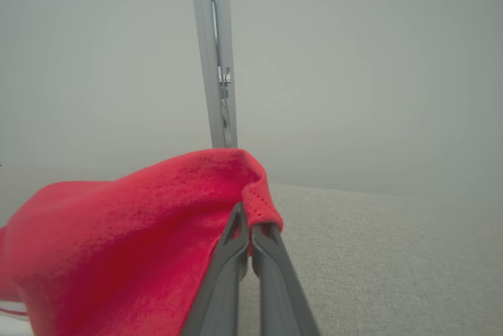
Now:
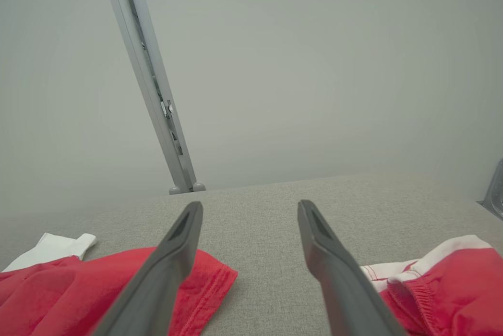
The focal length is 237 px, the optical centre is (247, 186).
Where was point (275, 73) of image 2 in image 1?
[361, 56]
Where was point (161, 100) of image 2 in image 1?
[219, 65]
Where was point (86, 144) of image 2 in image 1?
[131, 102]
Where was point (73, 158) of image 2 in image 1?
[116, 113]
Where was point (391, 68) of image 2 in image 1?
out of view
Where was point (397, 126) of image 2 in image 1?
[491, 147]
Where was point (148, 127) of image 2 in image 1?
[199, 94]
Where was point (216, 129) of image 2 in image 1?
[273, 110]
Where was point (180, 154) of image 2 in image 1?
[226, 126]
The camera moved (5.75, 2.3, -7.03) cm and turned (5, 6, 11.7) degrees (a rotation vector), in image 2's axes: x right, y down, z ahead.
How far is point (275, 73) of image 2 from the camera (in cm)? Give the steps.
In image 1: (361, 56)
Lens distortion: small
Without the rotation = (361, 56) rotated by (-5, -6, -11.7) degrees = (304, 70)
Disparity in x = 304 − 275 = 29 px
Pixels from centre = 304 − 247 = 57 px
Depth = (focal length × move right − pixels from centre × move ahead) ÷ disparity = (237 × 5.75 − 57 × (-7.03)) ÷ 29 = (1362.75 − (-400.71)) ÷ 29 = 1763.46 ÷ 29 = 60.8 cm
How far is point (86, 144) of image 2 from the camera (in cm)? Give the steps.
In image 1: (131, 102)
Lens distortion: small
Without the rotation = (131, 102) rotated by (-5, -6, -11.7) degrees = (88, 149)
Disparity in y = 149 − 144 = 5 px, too small to triangulate
Depth by eye ≈ 71.1 cm
